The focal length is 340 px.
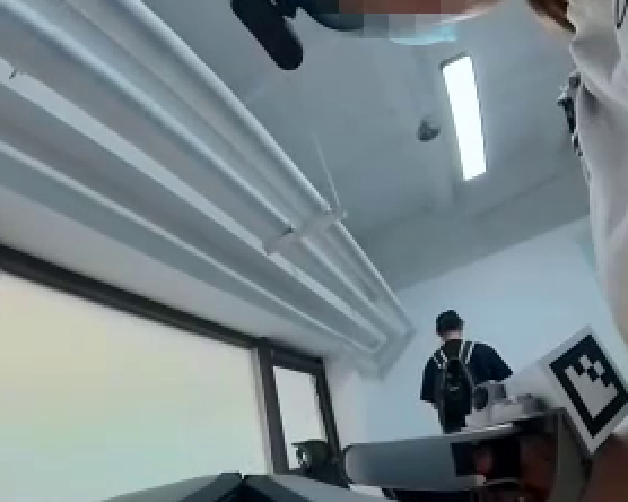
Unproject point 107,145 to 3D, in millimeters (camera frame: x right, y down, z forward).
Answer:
(-659, -371, 999)

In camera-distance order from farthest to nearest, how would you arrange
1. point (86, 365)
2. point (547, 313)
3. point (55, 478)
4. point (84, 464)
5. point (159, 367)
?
point (547, 313)
point (159, 367)
point (86, 365)
point (84, 464)
point (55, 478)

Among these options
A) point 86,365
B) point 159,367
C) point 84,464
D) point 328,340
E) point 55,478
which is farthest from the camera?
point 328,340

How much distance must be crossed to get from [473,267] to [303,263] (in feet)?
7.612

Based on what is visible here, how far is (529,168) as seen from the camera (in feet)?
11.791

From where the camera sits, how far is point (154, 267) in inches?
47.81

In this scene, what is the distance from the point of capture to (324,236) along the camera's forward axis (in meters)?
1.720

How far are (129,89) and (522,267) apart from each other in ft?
11.589

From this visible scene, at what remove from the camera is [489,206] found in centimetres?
366.6

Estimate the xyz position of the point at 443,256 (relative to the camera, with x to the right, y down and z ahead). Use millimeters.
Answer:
(1378, 37, 3657)

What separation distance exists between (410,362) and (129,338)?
2.797 m

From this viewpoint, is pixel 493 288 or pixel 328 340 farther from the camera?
pixel 493 288

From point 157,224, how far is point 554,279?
3424 mm

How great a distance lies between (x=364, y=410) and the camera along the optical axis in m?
2.567

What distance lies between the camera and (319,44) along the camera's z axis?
6.921 feet

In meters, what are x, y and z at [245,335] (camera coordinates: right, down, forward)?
(-0.412, 0.511, 1.998)

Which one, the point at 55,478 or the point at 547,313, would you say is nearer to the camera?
the point at 55,478

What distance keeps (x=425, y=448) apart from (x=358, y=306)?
244.0 cm

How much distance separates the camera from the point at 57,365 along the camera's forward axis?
93.0 cm

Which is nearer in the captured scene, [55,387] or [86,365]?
[55,387]

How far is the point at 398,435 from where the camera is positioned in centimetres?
302.2

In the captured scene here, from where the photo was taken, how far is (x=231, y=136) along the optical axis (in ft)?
3.513

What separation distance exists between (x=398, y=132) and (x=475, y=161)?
66.5 centimetres
